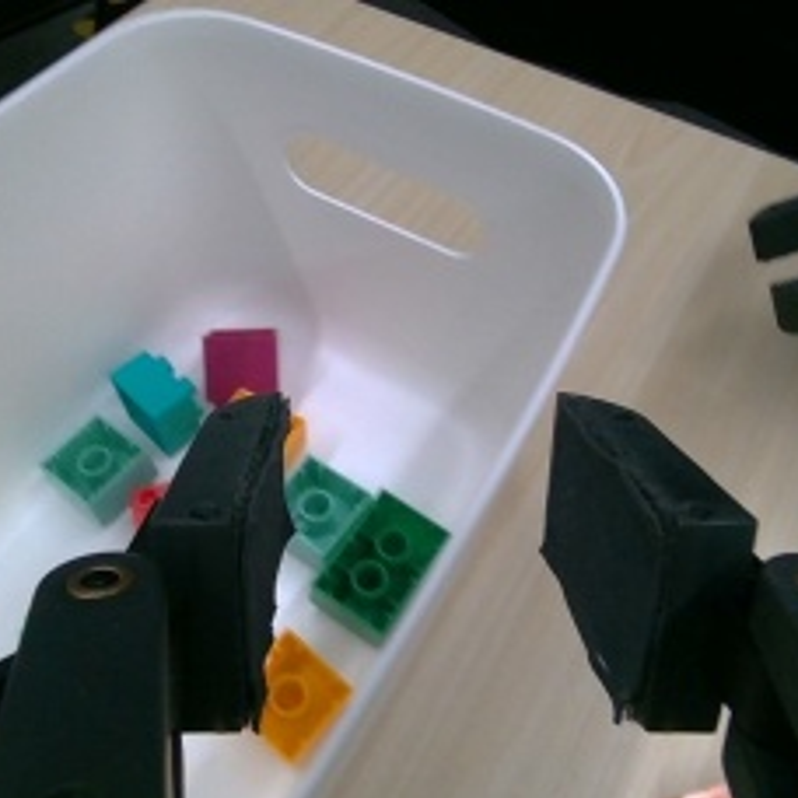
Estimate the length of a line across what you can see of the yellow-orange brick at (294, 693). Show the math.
Actual size ≈ 3.1 cm
Endpoints: (261, 731), (323, 660)
Apparent size = √((323 − 261)² + (731 − 660)²) = 94 px
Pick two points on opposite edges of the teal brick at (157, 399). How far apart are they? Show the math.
Actual size ≈ 2.7 cm
Endpoints: (135, 422), (182, 375)
Apparent size = √((182 − 135)² + (422 − 375)²) = 66 px
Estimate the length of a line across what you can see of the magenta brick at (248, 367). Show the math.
Actual size ≈ 3.1 cm
Endpoints: (204, 367), (278, 367)
Apparent size = 278 − 204 = 74 px
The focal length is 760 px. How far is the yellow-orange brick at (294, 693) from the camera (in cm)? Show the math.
Depth = focal length × actual size ÷ apparent size = 760 × 3.1 ÷ 94 = 25.1 cm
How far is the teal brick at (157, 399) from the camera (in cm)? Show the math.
Depth = focal length × actual size ÷ apparent size = 760 × 2.7 ÷ 66 = 31.1 cm
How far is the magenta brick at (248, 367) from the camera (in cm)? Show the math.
Depth = focal length × actual size ÷ apparent size = 760 × 3.1 ÷ 74 = 31.8 cm
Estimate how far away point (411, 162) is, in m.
0.256
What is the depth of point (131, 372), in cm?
31.1
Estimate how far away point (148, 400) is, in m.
0.304
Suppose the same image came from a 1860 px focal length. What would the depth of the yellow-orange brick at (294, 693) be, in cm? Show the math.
Depth = focal length × actual size ÷ apparent size = 1860 × 3.1 ÷ 94 = 61.3 cm
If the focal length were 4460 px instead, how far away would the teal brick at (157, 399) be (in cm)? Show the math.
Depth = focal length × actual size ÷ apparent size = 4460 × 2.7 ÷ 66 = 182.5 cm
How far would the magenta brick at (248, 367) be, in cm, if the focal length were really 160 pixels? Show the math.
Depth = focal length × actual size ÷ apparent size = 160 × 3.1 ÷ 74 = 6.7 cm
